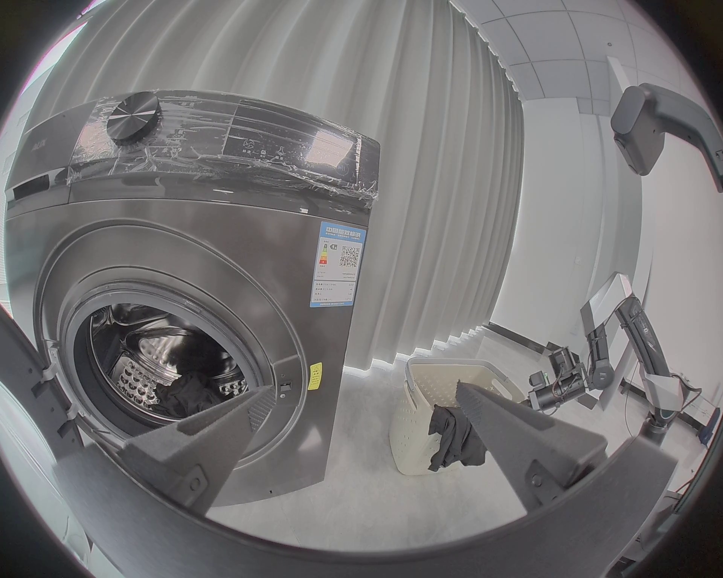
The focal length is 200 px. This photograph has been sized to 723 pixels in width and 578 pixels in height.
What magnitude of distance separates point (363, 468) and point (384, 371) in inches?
23.22

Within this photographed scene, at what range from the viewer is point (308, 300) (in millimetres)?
246

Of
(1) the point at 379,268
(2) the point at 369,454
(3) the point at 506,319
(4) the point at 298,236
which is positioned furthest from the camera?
(3) the point at 506,319

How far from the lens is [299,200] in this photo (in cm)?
19.9

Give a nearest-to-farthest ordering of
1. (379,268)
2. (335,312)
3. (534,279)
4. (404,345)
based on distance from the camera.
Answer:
(335,312)
(379,268)
(404,345)
(534,279)

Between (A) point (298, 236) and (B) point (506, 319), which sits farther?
(B) point (506, 319)

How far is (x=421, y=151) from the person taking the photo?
79.3 centimetres

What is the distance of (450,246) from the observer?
3.779ft

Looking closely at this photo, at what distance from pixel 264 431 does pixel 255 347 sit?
18.4 cm

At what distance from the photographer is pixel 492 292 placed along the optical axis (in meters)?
1.863

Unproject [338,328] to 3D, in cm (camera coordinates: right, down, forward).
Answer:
(-3.3, 6.0, 28.5)

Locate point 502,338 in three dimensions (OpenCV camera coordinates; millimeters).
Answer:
(1577, 553, 1846)

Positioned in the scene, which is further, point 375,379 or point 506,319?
point 506,319

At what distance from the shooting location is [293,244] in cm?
21.4

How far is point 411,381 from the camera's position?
520mm

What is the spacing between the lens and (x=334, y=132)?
0.195 m

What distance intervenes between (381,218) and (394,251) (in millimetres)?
159

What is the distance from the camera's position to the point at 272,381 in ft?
0.861

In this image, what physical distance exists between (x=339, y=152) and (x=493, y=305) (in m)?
2.368

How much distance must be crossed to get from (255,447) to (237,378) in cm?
28.6

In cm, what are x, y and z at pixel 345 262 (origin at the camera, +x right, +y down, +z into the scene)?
(-2.1, -3.4, 25.7)

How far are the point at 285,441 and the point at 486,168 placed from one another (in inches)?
67.94

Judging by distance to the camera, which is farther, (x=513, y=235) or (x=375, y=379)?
(x=513, y=235)
